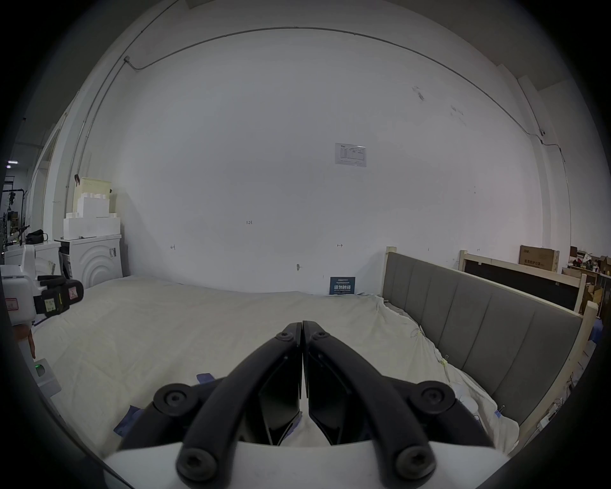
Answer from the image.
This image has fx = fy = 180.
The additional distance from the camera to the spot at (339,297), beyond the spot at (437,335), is 60.0 cm.
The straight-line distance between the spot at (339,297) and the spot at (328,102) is 142.4 cm.
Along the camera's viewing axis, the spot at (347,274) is 122.1 cm out.
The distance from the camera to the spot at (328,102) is 109.7 cm.
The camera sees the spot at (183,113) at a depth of 105.6 cm.
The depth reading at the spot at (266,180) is 114.7 cm.
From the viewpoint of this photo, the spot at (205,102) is 105.6 cm away.
